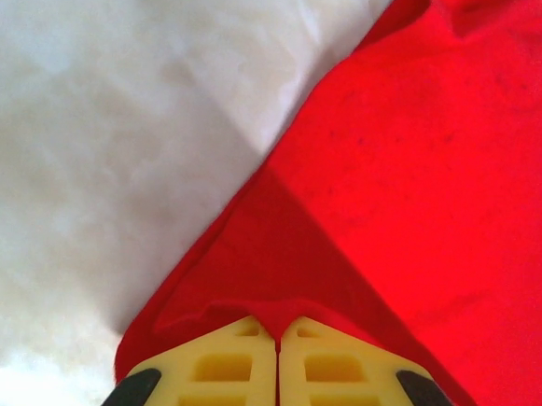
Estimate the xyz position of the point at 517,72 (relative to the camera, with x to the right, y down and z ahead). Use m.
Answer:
(0.166, -0.088, 0.242)

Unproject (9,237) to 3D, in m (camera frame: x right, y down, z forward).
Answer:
(-0.087, 0.012, 0.122)

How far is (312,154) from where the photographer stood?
18.3 cm

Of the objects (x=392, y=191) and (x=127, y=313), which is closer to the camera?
(x=127, y=313)

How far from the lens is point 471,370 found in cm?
25.1

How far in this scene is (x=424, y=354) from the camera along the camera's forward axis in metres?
0.228

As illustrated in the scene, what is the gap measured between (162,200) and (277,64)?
8.0 centimetres

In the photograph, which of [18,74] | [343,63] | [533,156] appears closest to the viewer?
[18,74]

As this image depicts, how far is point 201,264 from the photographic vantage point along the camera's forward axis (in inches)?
6.15

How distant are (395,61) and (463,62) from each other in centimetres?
5.5

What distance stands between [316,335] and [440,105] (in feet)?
0.620

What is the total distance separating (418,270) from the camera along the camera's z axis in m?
0.224

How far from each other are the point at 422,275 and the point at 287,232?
102mm

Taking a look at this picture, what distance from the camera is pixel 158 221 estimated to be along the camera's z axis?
0.480 feet

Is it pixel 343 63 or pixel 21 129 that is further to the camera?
pixel 343 63

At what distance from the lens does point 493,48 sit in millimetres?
228

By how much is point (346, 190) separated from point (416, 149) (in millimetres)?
56

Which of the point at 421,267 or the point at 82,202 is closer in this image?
the point at 82,202

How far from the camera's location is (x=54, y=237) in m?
0.129

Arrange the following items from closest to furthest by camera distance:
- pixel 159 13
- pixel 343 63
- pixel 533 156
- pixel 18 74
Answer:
pixel 18 74 → pixel 159 13 → pixel 343 63 → pixel 533 156

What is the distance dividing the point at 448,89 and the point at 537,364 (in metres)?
0.238

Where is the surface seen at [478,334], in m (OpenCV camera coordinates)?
(0.144, 0.092, 0.252)

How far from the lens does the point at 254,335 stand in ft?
0.261
